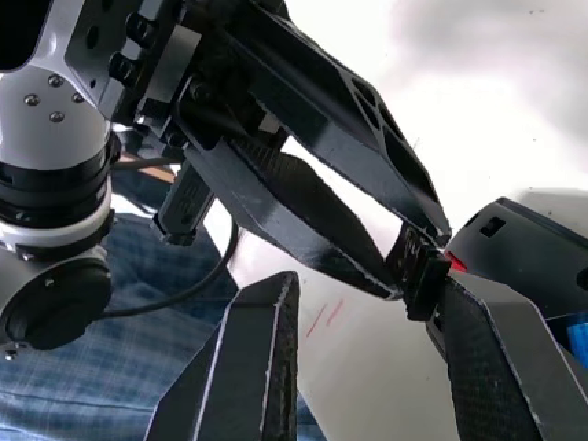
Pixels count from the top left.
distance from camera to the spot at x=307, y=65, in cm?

11.6 cm

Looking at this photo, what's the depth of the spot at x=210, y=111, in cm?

13.0 cm

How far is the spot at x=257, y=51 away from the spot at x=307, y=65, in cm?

1.4 cm

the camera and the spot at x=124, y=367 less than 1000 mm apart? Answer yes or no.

yes

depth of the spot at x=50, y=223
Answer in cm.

25.9 cm

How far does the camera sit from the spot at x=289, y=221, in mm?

110 mm

